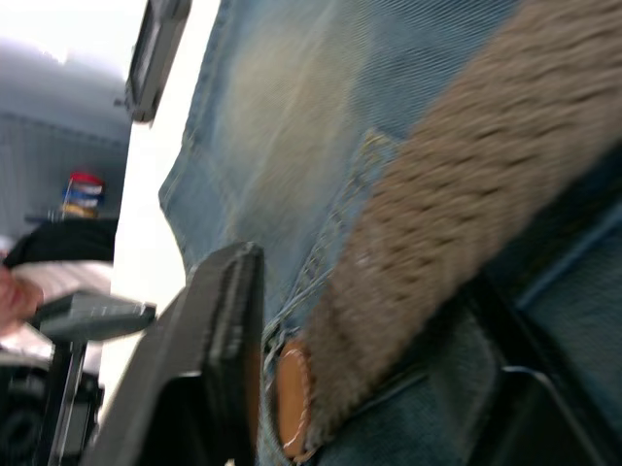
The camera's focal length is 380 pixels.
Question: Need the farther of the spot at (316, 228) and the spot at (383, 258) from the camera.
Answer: the spot at (316, 228)

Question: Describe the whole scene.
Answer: Blue denim fabric with a faded patch lies on a white surface, with a brown woven strap with a tan end piece across it. Dark gripper fingers reach in from the bottom. On the left, the blurry background shows part of a person's hand, dark equipment and a small red, blue and yellowish item.

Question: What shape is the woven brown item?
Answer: It is a long, flat strip.

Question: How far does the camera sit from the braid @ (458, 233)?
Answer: 6.7 cm

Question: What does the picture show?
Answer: A close-up of a brown woven strap lying across blue denim, with dark gripper fingers near the bottom edge.

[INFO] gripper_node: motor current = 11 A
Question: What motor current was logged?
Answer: The logged motor current was 11 A.

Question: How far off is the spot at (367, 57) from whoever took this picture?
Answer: 13.9 cm

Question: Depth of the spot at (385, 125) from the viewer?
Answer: 12.6 cm

